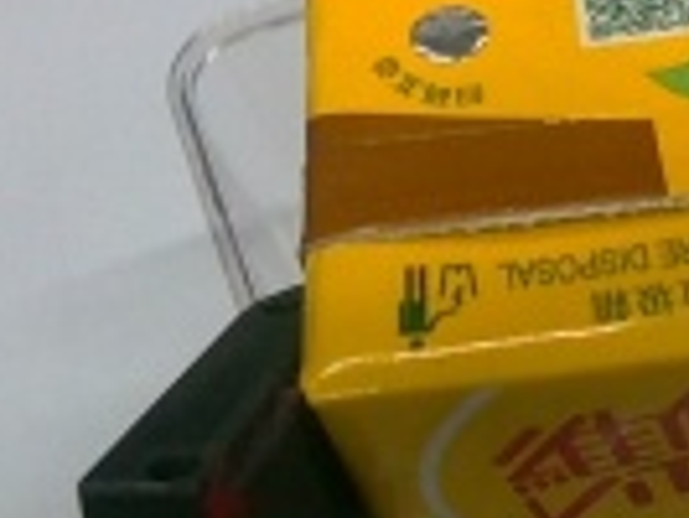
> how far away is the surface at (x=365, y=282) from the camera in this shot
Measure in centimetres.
Maybe 7.2 centimetres.
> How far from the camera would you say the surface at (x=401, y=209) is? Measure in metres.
The depth is 0.074 metres.
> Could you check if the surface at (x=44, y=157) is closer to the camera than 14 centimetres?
no
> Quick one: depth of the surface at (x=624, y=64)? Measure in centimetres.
I'd say 7.6 centimetres.
